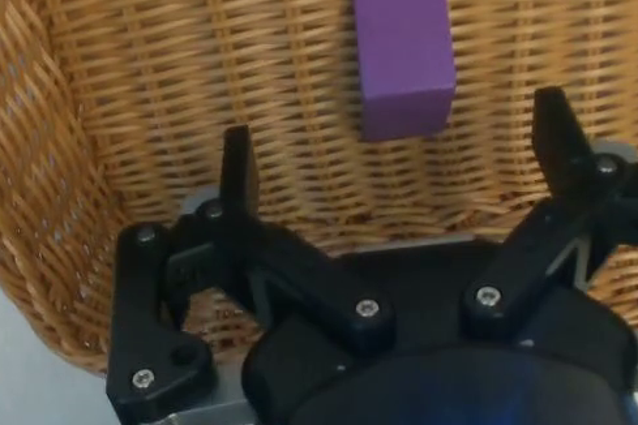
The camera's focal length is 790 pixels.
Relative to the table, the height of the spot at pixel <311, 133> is 1.6 cm.
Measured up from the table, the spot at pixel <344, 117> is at 1.5 cm.
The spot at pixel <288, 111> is 1.7 cm above the table.
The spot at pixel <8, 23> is 2.8 cm above the table.
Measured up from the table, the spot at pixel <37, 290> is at 6.2 cm.
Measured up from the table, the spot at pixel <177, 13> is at 1.8 cm.
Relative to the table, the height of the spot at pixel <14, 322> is 0.0 cm.
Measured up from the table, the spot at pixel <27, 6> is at 2.0 cm.
